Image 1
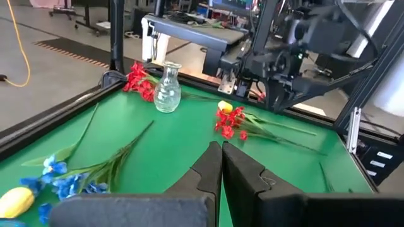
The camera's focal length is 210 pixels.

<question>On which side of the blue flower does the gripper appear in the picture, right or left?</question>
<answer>right</answer>
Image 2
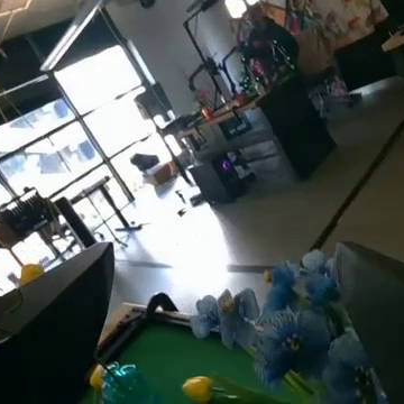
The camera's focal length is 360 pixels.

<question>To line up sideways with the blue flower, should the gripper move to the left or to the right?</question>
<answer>right</answer>
